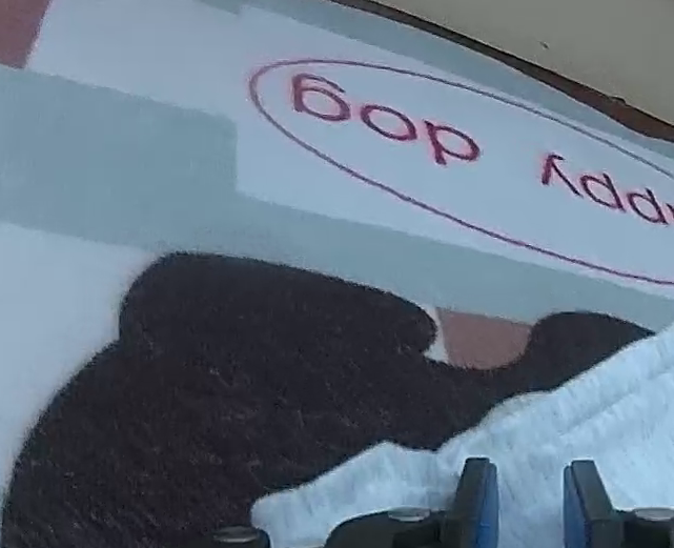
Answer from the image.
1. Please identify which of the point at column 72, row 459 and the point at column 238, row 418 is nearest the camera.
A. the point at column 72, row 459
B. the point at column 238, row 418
A. the point at column 72, row 459
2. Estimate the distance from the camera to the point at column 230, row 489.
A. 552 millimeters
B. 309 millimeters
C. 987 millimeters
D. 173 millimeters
D. 173 millimeters
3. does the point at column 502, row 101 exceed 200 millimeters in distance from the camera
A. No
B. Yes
B. Yes
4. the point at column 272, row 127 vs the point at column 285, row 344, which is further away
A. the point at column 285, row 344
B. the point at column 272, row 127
B. the point at column 272, row 127
